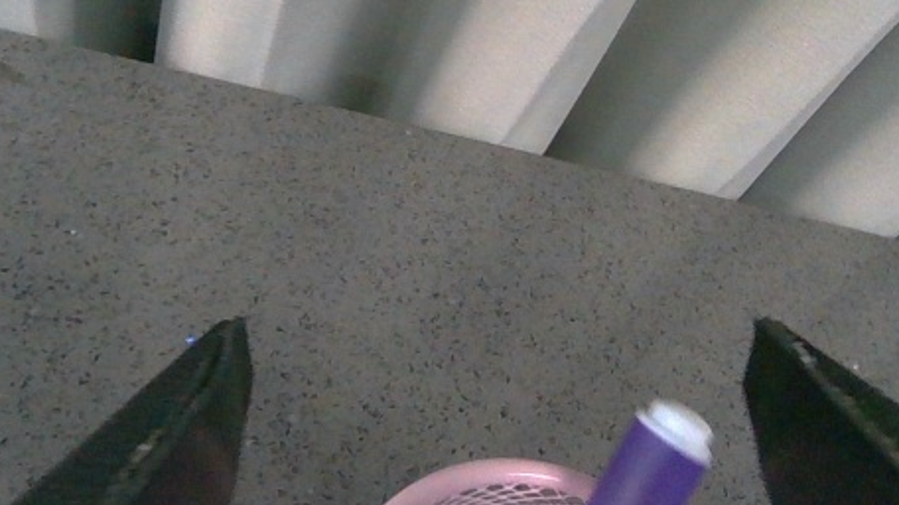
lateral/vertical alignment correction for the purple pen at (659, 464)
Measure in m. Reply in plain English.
0.033 m to the right and 0.042 m down in the gripper's frame.

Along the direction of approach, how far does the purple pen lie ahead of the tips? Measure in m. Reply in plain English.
That'd be 0.018 m.

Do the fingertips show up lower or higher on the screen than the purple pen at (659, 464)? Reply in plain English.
The fingertips are higher in the photo.

